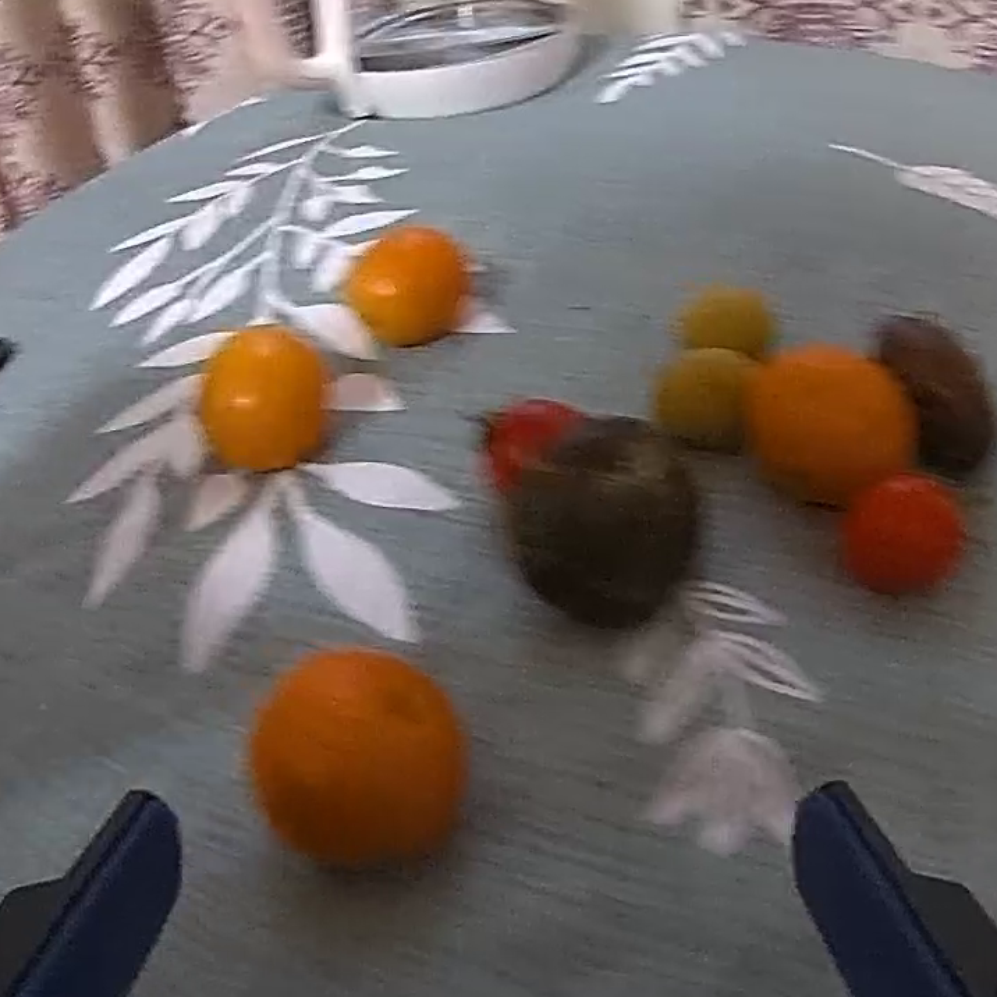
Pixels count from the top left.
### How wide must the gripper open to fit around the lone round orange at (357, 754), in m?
0.038 m

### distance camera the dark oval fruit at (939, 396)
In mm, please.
180 mm

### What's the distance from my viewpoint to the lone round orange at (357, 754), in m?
0.137 m

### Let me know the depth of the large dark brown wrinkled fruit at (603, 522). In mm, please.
167 mm

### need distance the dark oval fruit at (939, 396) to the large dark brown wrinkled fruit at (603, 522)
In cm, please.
9.0 cm

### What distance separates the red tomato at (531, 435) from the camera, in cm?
19.4 cm

